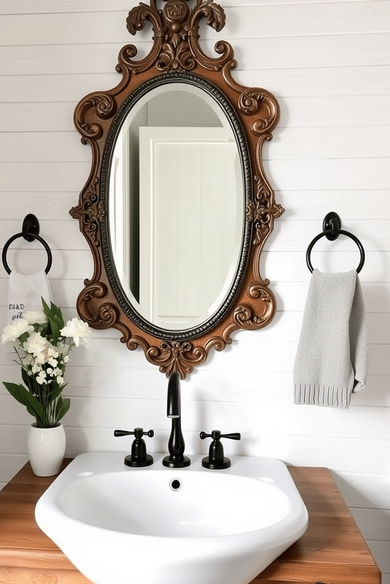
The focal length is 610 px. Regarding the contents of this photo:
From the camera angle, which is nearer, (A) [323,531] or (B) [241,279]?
(A) [323,531]

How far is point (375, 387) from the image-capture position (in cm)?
157

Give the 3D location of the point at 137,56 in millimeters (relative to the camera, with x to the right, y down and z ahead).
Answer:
(-151, -612, 1608)

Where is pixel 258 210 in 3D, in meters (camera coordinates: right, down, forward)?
(0.16, -0.21, 1.56)

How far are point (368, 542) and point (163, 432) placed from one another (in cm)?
61

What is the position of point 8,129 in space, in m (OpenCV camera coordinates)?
(-0.50, -0.43, 1.63)

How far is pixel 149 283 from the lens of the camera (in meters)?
1.59

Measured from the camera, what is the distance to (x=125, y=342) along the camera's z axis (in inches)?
63.1

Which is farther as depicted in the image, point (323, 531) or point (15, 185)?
point (15, 185)

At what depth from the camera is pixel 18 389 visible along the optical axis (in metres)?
1.50

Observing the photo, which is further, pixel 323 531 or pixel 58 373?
pixel 58 373

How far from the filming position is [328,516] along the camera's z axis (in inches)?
51.1

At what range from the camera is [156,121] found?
1.59m

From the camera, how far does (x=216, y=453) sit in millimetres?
1456

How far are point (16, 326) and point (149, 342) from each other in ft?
1.13

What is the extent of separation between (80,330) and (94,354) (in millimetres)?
171

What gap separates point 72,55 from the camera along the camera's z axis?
1.62m

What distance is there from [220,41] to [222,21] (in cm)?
5

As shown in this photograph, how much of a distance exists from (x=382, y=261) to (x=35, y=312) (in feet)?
2.91

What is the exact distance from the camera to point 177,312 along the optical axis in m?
1.59

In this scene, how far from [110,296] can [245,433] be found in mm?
513
